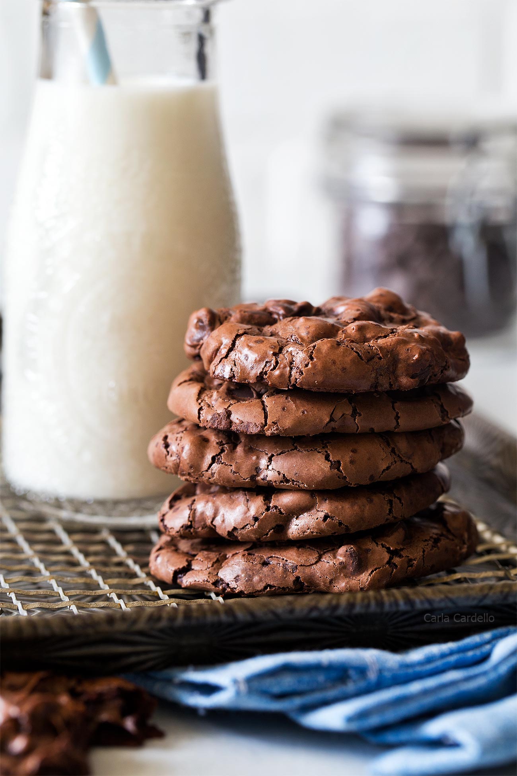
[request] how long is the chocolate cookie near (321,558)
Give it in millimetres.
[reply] Somewhere around 83 mm.
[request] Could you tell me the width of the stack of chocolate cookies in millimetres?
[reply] About 84 mm.
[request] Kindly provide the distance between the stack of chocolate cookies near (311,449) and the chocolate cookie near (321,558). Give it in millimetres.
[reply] 28 mm
